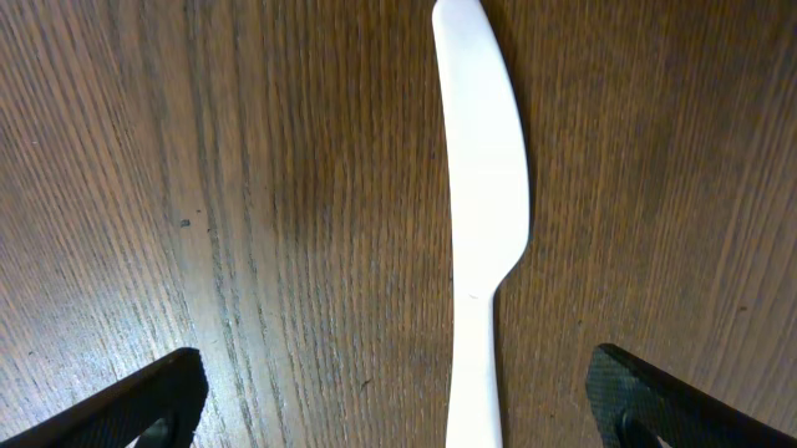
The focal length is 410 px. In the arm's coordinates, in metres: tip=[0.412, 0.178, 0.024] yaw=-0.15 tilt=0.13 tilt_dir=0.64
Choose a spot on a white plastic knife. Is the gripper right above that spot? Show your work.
White plastic knife: at (488, 169)
Where the gripper would land: (387, 294)
Gap right in the image ≈ 0.028 m
Gap up in the image ≈ 0.040 m
Image right, in the arm's axes = (cos(yaw), sin(yaw)) = (cos(-0.15), sin(-0.15)) = (0.989, -0.149)
Image up, in the arm's axes = (-sin(yaw), cos(yaw)) = (0.149, 0.989)
Move = gap right * image right + gap up * image up = 0.028 * (0.989, -0.149) + 0.040 * (0.149, 0.989) = (0.034, 0.035) m
Goal = tip + move = (0.412, 0.178) + (0.034, 0.035) = (0.446, 0.213) m
Length of the move = sqrt(0.034^2 + 0.035^2) = 0.049 m
Lined up (within 0.02 m)? 0.049 >= 0.02, so no
